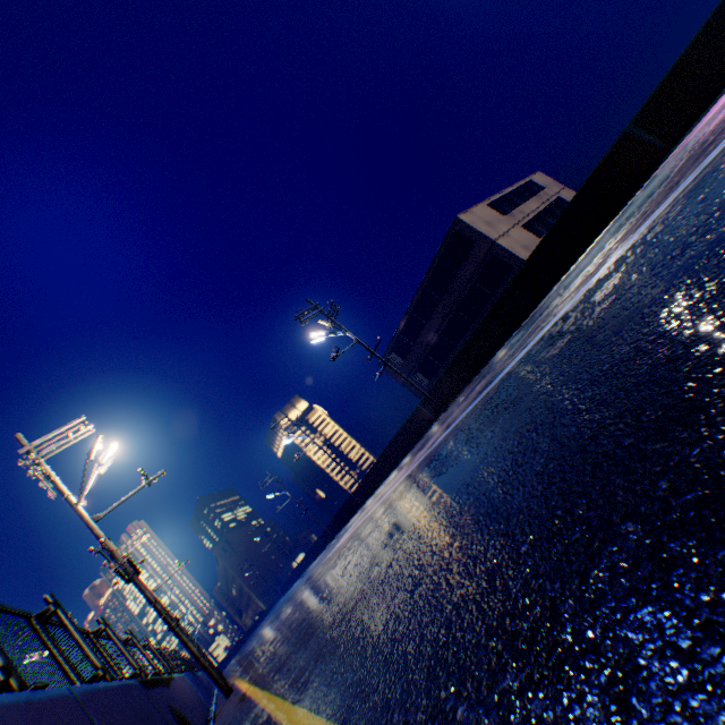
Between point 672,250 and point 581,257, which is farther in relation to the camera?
point 581,257

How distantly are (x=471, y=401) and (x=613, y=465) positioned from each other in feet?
24.6

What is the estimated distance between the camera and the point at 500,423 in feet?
11.9

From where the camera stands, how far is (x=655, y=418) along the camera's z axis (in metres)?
1.25

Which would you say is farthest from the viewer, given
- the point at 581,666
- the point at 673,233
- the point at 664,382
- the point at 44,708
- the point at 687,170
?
the point at 687,170

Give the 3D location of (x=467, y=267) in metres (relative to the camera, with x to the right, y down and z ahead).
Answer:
(7.29, -6.58, 25.23)

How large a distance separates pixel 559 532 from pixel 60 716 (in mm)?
3090

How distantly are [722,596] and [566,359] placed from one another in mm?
2678

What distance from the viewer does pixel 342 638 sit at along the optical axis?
116 inches

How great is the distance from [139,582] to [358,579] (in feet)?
29.1

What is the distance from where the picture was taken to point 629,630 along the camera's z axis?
0.77 m

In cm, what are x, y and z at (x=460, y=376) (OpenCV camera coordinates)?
(467, 68, 1728)

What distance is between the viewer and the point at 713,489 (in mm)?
835

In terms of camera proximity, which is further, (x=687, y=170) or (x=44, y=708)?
(x=687, y=170)

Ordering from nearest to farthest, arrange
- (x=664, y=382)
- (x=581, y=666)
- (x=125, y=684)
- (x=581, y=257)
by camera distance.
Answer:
(x=581, y=666) < (x=664, y=382) < (x=125, y=684) < (x=581, y=257)

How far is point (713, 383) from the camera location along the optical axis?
112 cm

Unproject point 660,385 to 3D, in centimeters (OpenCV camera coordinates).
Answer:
(114, 9, 138)

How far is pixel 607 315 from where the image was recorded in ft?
9.58

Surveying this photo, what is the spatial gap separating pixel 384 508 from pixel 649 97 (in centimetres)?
1227

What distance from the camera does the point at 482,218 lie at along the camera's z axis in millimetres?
25047

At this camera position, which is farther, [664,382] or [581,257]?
[581,257]

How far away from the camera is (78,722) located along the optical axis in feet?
7.71

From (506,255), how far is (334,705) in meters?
24.8
